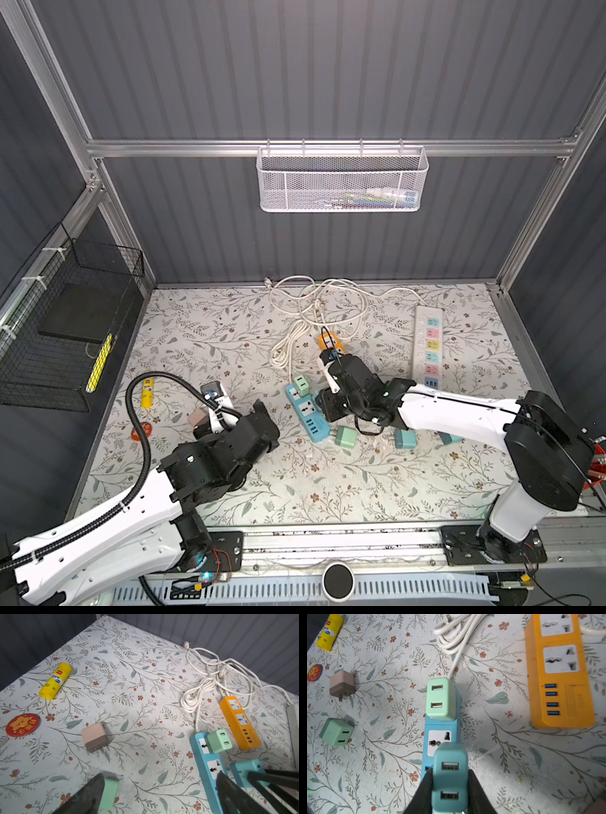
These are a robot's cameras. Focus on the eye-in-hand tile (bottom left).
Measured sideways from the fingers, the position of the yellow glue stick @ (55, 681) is 245 mm left.
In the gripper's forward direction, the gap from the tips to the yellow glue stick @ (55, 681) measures 216 mm.
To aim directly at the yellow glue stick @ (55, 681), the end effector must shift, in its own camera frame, up.
